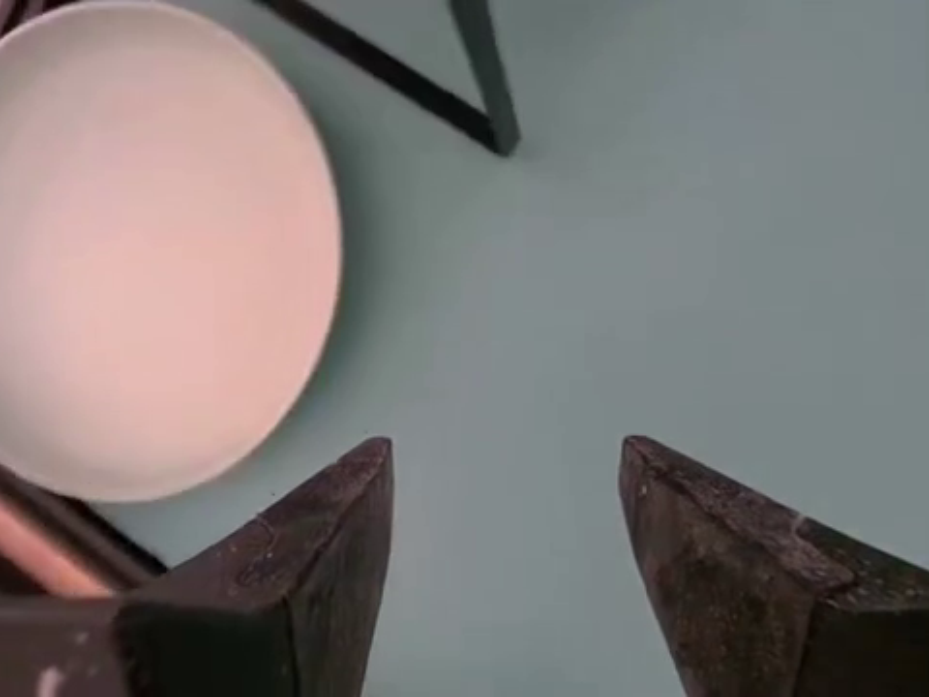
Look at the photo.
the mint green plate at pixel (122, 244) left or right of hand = left
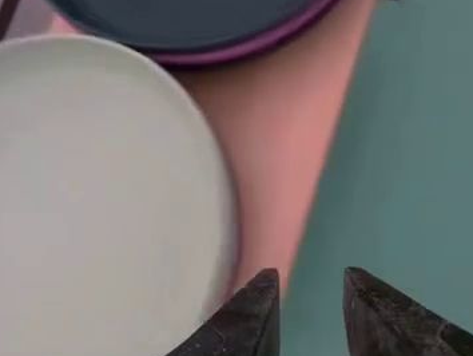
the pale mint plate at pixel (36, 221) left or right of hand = left
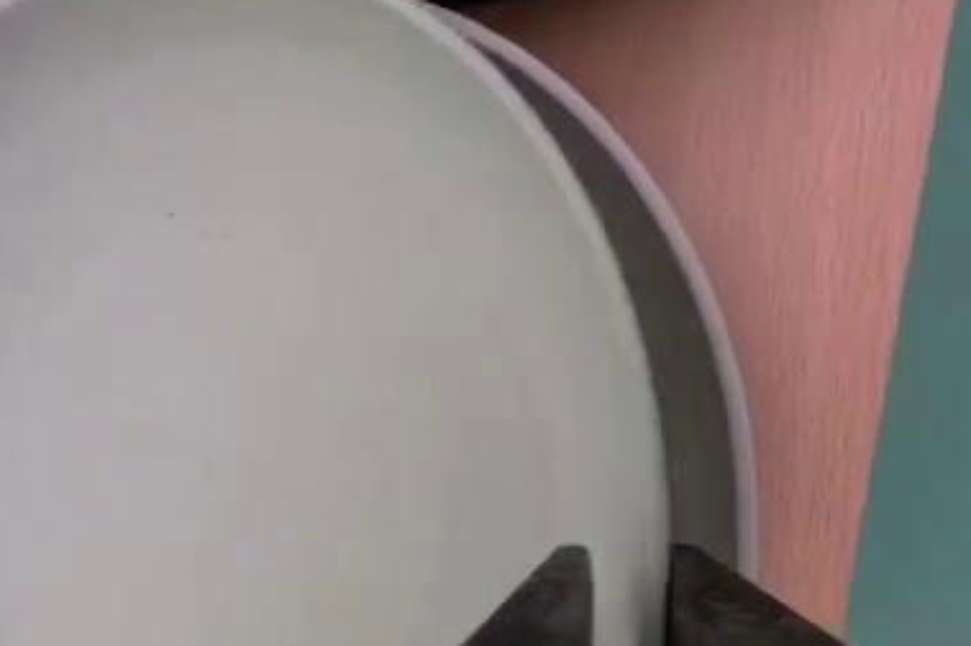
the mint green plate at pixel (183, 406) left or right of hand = left
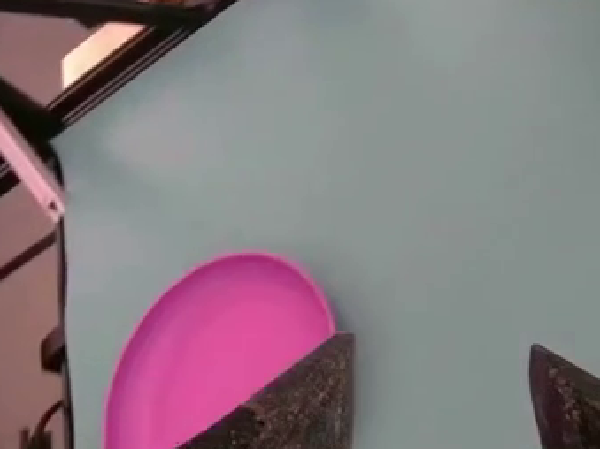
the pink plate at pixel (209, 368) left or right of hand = left
